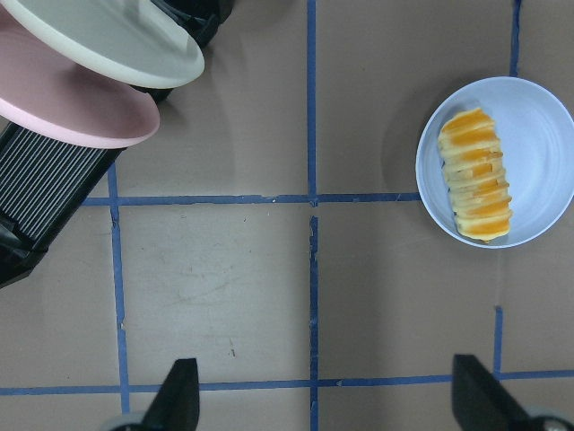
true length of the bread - 6.0in
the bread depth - 18.2in
